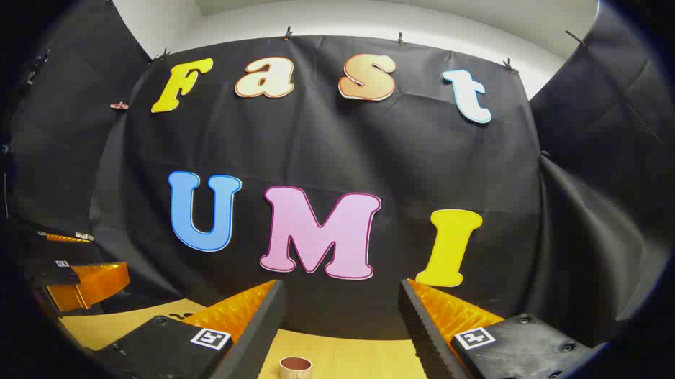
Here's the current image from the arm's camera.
Q: Is pixel (317,31) more remote from the camera than pixel (514,216)? (yes/no)
A: Yes.
Q: Does pixel (380,185) sit beyond the 33 centimetres mark from the camera? (yes/no)
A: Yes.
Q: how far away is pixel (380,257) from the camera in this shot
[centimetres] No need to be exact.
A: 65
Q: How far off is pixel (315,319) from whoever took this picture in centimetres? No need to be exact.
A: 65
